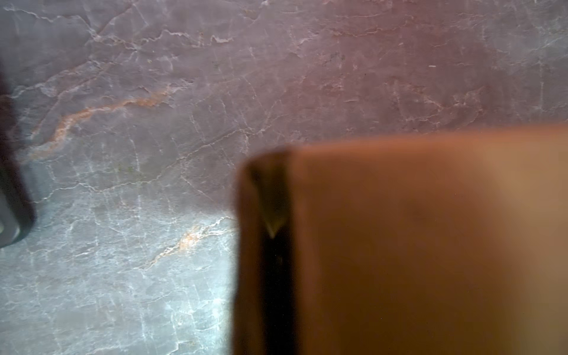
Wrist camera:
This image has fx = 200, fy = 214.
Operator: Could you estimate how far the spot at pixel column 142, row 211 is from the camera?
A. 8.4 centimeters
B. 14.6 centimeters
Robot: B. 14.6 centimeters
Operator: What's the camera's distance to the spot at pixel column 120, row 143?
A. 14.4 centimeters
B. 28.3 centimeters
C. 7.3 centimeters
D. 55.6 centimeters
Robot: A. 14.4 centimeters
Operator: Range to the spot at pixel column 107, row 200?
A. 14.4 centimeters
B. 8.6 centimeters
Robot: A. 14.4 centimeters
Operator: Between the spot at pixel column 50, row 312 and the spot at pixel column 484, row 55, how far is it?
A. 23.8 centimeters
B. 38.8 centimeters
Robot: B. 38.8 centimeters
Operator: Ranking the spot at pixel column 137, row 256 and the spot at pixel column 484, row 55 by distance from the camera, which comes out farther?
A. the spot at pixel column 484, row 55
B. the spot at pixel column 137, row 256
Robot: A. the spot at pixel column 484, row 55
